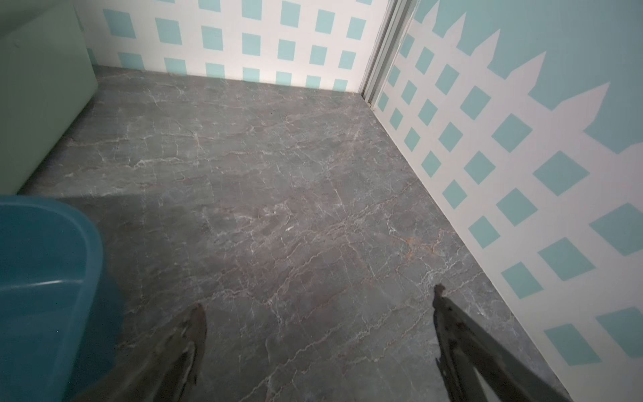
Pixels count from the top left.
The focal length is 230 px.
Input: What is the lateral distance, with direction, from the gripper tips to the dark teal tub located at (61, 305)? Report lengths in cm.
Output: 16.0 centimetres left
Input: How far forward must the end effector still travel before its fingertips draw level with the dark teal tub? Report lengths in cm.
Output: ~3.3 centimetres
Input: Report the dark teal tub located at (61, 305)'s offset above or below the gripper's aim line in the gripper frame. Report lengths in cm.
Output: 3.1 centimetres down
